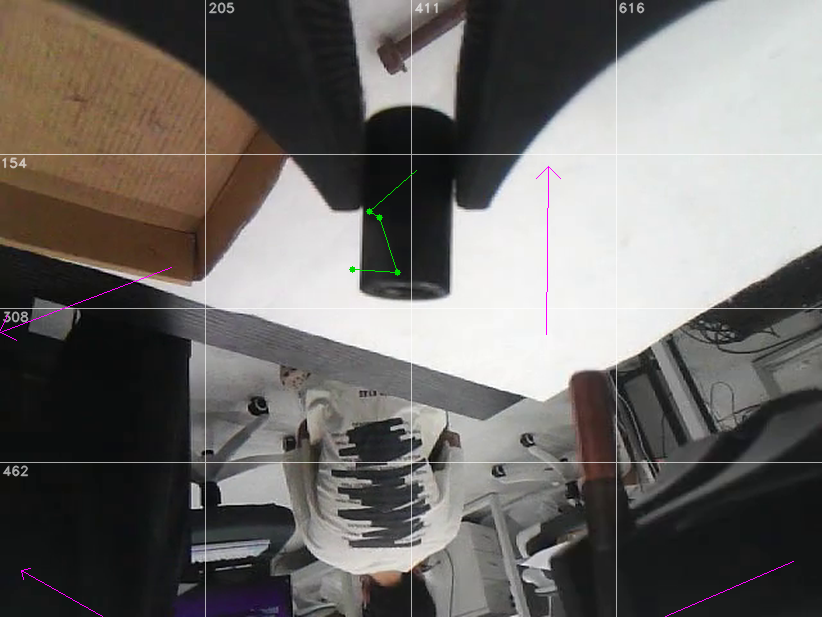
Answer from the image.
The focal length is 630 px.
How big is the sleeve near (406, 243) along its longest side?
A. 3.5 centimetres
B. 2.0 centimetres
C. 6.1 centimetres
A
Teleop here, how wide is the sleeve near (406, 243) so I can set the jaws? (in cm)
1.7 centimetres
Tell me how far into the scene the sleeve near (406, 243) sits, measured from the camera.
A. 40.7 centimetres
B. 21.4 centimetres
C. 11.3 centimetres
C
